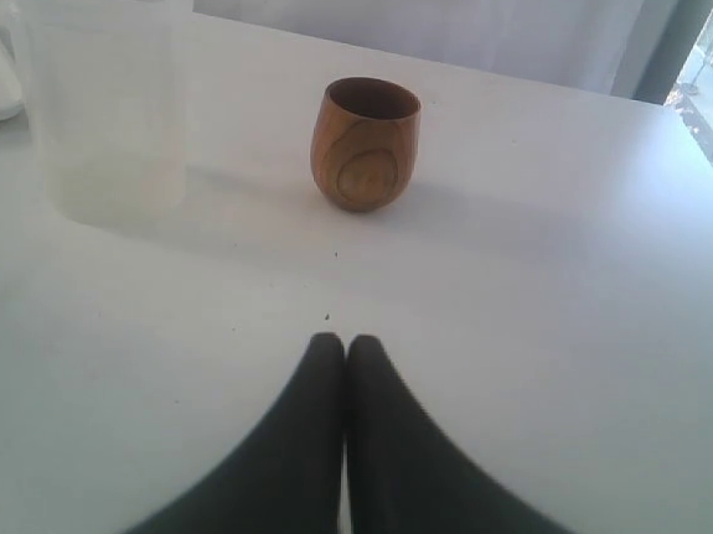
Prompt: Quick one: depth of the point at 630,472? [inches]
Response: 11.9 inches

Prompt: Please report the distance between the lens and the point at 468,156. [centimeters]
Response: 53.4 centimeters

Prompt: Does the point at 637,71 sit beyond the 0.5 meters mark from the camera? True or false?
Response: true

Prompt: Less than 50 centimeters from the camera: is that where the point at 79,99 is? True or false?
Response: true

